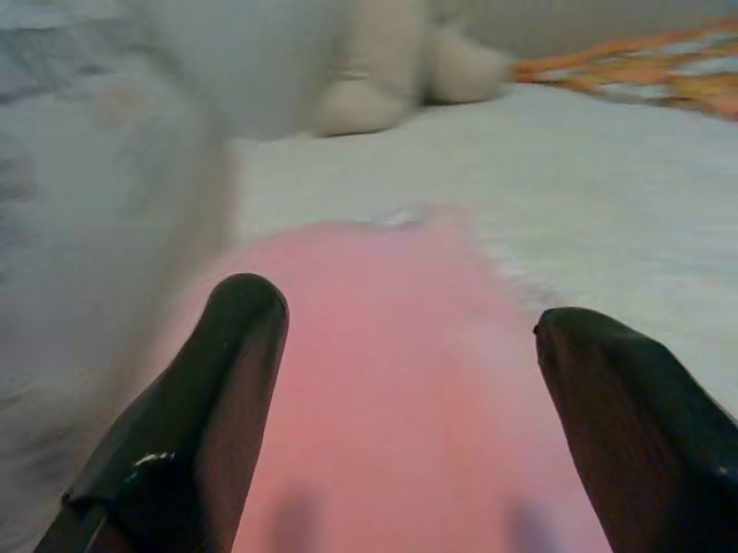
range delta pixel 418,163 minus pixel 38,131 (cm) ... 48.1
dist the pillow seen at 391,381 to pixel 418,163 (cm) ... 72.9
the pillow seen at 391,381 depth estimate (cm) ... 19.3
